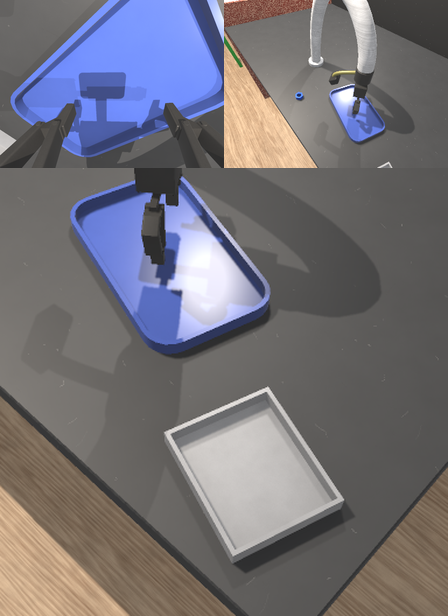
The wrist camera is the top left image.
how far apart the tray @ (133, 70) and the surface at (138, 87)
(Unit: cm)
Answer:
About 2.4cm
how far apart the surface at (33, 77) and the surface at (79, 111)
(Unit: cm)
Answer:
About 7.9cm
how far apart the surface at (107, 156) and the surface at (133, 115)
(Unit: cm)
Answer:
About 12.5cm
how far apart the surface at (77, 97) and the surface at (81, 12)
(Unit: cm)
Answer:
About 10.7cm
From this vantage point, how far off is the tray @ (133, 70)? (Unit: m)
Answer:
About 0.155m
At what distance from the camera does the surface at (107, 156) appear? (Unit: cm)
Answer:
About 25.8cm
